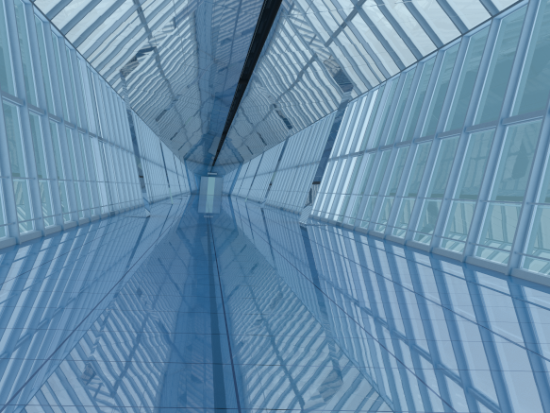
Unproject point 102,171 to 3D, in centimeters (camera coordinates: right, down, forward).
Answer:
(-509, -107, 2493)

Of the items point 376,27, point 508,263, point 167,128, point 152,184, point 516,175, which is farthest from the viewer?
point 167,128

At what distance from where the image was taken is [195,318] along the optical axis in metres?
6.64

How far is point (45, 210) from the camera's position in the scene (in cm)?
2625

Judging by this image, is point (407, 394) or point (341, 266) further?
point (341, 266)

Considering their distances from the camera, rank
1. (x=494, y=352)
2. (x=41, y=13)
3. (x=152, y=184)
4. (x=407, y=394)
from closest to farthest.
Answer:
1. (x=407, y=394)
2. (x=494, y=352)
3. (x=41, y=13)
4. (x=152, y=184)

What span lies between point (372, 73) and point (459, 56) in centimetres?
556

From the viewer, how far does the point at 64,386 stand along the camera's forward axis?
14.5 feet

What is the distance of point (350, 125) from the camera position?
26.0 metres

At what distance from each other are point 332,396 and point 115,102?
72.1 ft

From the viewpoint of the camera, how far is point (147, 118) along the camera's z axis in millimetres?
44360

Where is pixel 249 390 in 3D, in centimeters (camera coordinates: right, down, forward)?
(-12, 84, 446)

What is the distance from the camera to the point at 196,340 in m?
5.75

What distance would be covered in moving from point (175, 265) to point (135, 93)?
72.3 ft

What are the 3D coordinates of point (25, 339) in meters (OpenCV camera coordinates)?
(-1.51, 0.74, 5.53)

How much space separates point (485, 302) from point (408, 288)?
1.12 meters

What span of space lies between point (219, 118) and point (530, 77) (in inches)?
509

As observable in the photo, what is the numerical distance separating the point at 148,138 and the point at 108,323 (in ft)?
127

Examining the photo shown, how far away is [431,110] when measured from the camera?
33456mm

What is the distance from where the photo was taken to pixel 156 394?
4314mm

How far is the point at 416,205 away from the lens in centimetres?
1758

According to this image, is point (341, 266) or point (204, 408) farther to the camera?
point (341, 266)

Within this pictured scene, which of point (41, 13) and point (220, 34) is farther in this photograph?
point (41, 13)
